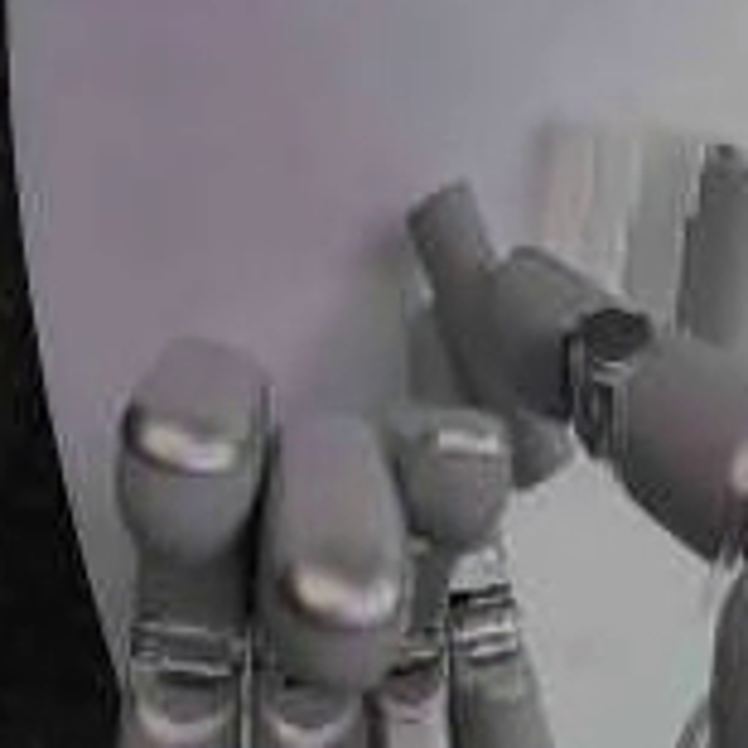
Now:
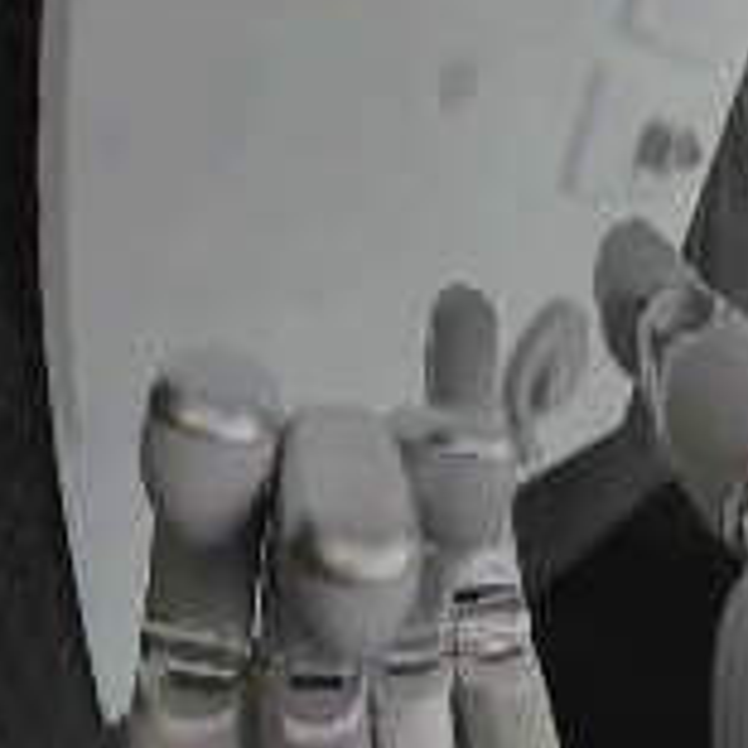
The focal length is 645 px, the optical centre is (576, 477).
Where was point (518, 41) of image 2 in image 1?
[638, 540]
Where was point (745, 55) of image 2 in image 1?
out of view
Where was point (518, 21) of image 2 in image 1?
[635, 526]
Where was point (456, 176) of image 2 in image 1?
[593, 683]
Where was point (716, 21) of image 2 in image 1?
out of view
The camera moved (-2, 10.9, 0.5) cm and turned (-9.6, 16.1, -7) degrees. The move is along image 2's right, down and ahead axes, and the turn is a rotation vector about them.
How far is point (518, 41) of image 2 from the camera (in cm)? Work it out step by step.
Same point in image 1: (638, 540)
Lens distortion: too large to triangulate
Depth: about 22.0 cm
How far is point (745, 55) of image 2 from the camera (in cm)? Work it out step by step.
Same point in image 1: out of view, so can't triangulate
Depth: about 37.4 cm
